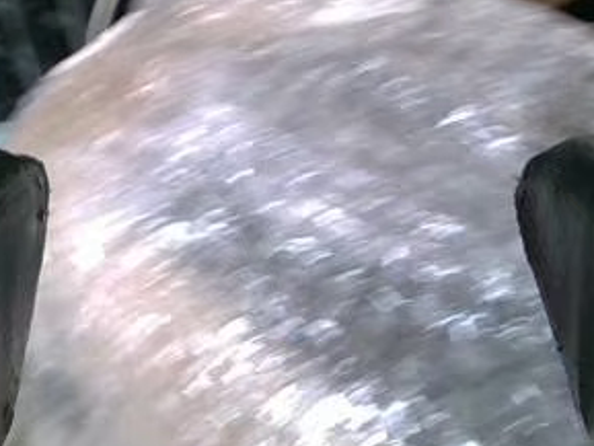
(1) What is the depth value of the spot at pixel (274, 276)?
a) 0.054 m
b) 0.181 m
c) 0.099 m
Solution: b) 0.181 m
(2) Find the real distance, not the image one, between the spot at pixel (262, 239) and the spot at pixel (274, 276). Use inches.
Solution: 0.4 in
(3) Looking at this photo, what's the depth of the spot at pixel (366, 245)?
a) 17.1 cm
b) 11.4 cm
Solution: a) 17.1 cm
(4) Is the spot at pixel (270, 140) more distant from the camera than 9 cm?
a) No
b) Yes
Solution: b) Yes
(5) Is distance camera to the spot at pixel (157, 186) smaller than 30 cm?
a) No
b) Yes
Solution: b) Yes
